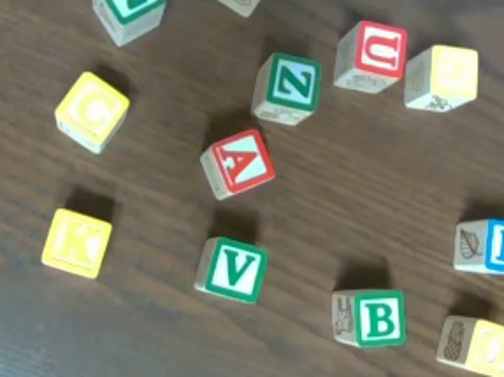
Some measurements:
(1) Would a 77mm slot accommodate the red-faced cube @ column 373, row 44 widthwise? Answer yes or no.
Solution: Yes
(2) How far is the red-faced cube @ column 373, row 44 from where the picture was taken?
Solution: Around 12.9in
